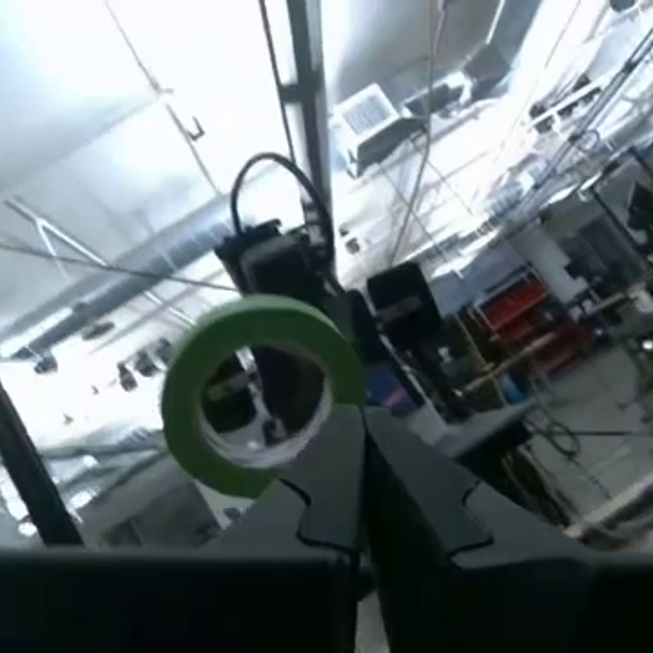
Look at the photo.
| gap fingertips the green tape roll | 214 mm. |
